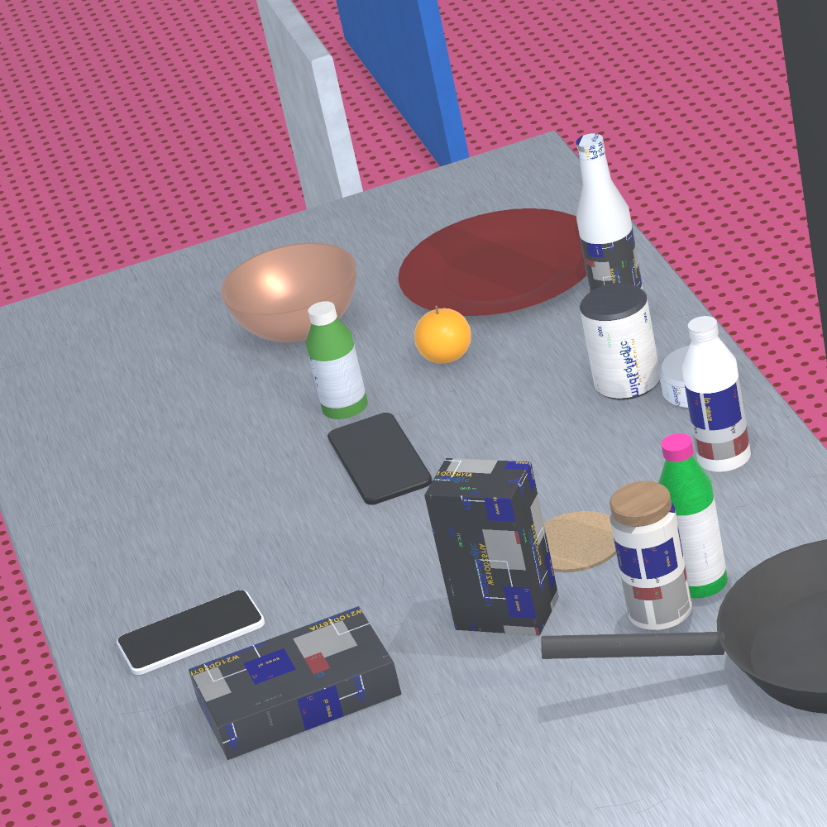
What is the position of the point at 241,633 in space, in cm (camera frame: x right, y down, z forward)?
(-17.6, 22.4, 303.6)

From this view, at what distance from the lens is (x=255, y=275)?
3570 millimetres

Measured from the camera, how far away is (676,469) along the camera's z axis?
113.30 inches

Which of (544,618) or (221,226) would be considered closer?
(544,618)

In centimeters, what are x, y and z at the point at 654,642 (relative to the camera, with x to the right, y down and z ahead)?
(22.7, 21.6, 281.1)

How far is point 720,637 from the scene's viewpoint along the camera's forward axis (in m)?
2.812

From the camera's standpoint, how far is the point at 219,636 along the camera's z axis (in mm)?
3032

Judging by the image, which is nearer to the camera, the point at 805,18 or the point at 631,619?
the point at 631,619

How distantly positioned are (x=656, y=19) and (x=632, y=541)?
3.522 m

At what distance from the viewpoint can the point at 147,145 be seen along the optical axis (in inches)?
243.72

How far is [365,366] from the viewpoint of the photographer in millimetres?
3436

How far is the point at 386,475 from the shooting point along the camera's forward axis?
10.569ft

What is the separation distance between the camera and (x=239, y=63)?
21.139 feet

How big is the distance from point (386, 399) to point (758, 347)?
1.829 m

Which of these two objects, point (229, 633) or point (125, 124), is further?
point (125, 124)

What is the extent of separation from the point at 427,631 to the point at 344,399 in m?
0.433

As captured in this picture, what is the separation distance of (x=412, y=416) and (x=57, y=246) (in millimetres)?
2677
